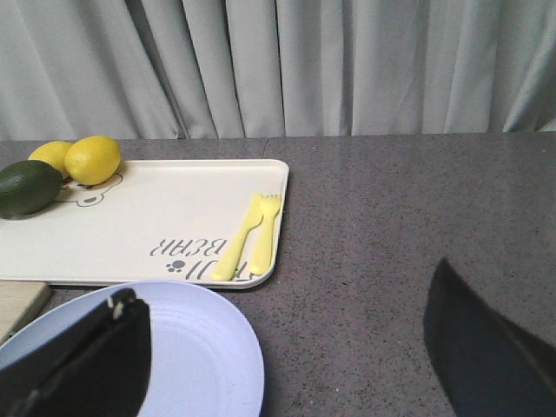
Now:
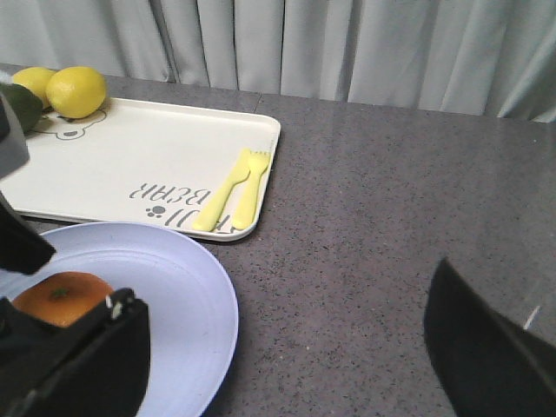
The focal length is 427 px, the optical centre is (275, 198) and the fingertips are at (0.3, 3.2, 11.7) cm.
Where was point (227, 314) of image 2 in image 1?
[252, 363]
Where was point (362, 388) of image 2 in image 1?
out of view
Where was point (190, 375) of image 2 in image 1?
out of view
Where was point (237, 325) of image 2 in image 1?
[263, 372]
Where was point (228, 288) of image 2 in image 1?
[250, 336]
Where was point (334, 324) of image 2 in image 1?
[361, 362]
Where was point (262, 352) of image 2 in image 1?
[292, 398]
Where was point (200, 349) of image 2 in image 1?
[229, 402]
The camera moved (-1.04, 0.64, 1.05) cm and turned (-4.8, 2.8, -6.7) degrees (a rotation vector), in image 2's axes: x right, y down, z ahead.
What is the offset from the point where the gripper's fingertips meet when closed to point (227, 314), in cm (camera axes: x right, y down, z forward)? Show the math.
Match in image 1: (252, 363)
Lens distortion: small
Corrected for the turn = (252, 363) rotated by (4.8, -2.8, 6.7) degrees = (215, 319)
Shift in x = 215 - 227 = -12 px
Pixels from centre = 215 - 275 = -60 px
Depth = (focal length * move right - pixels from centre * move ahead) / shift = (427 * (-1.04) - (-60) * 1.05) / (-12) = (-444.08 - (-63)) / (-12) = -381.08 / (-12) = 31.8 cm
Right of the camera = (x - centre x) * depth / focal length = (227 - 275) * 31.8 / 427 = -3.6 cm
Down from the camera = (y - centre y) * depth / focal length = (314 - 198) * 31.8 / 427 = 8.6 cm
From the fingertips = (right, down, depth) - fingertips = (-3.6, 8.6, 31.8) - (0.3, 3.2, 11.7) = (-3.9, 5.4, 20.1) cm
Between the fingers? no
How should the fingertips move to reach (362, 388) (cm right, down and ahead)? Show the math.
Match in image 1: out of view, so can't triangulate
Depth by eye ≈ 30.9 cm
Right of the camera = (x - centre x) * depth / focal length = (362 - 275) * 30.9 / 427 = 6.3 cm
Down from the camera = (y - centre y) * depth / focal length = (388 - 198) * 30.9 / 427 = 13.7 cm
From the fingertips = (right, down, depth) - fingertips = (6.3, 13.7, 30.9) - (0.3, 3.2, 11.7) = (6.0, 10.5, 19.2) cm
Between the fingers? no
